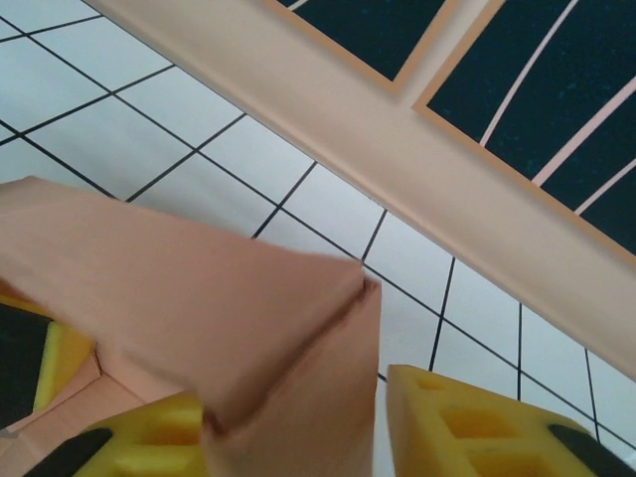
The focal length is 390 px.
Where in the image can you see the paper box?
[229, 298]

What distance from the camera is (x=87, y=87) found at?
376mm

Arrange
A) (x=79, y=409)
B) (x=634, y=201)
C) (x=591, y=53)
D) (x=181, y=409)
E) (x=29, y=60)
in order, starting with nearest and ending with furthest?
(x=181, y=409), (x=79, y=409), (x=591, y=53), (x=29, y=60), (x=634, y=201)

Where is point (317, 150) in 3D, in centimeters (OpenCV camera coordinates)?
(0.0, -11.3, 48.2)

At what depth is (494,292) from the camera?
46.2cm

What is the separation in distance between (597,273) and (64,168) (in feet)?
1.81

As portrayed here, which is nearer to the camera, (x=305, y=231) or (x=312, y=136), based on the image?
(x=305, y=231)

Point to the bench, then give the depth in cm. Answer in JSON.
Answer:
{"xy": [328, 214], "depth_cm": 41.8}

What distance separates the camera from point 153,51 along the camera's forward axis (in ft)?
1.49

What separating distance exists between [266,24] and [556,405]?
0.50 meters

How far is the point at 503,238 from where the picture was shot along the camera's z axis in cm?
46.4

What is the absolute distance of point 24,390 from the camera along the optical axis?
0.457 feet

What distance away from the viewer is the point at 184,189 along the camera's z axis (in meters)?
0.35

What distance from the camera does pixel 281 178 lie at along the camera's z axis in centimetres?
41.8

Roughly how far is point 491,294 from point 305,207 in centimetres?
24.2

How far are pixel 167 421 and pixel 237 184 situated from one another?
0.33m

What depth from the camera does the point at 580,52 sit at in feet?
1.10

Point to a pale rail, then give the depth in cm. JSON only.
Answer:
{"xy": [397, 149], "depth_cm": 45.1}

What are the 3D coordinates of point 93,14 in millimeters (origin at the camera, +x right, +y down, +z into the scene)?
(-255, -260, 443)

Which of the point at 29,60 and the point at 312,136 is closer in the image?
the point at 29,60
